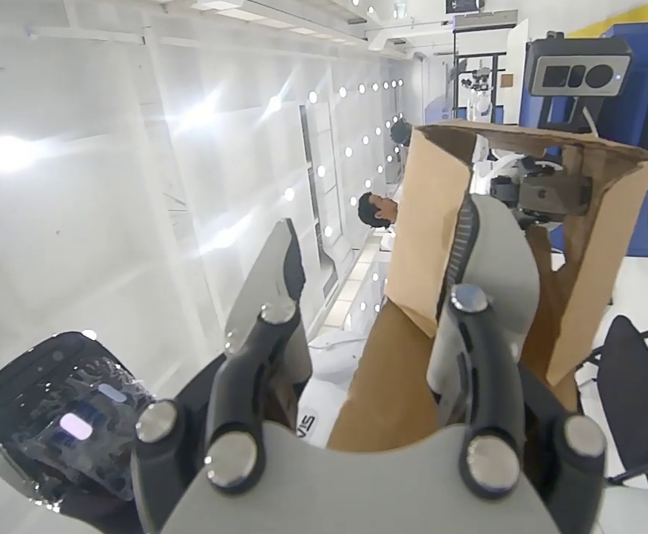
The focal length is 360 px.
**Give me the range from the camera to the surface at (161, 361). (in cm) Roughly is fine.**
440

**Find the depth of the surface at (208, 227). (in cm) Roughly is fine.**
484

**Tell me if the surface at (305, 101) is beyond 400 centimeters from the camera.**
Yes.

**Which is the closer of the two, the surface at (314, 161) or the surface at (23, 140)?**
surface at (23, 140)

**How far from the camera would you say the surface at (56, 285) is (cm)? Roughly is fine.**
355

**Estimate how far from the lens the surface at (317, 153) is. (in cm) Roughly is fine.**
666

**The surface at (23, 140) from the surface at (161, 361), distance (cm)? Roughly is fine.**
272

